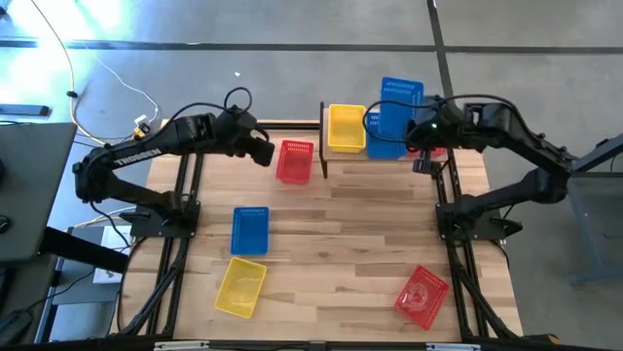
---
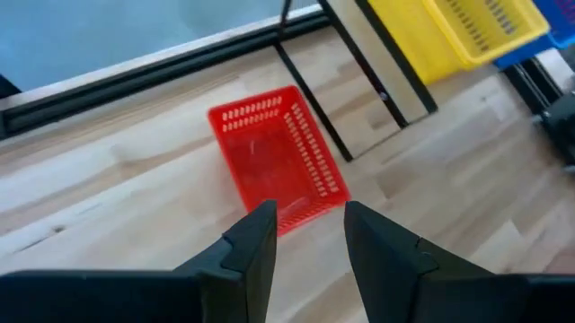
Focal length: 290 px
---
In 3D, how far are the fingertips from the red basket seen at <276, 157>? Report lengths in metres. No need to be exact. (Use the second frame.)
0.27
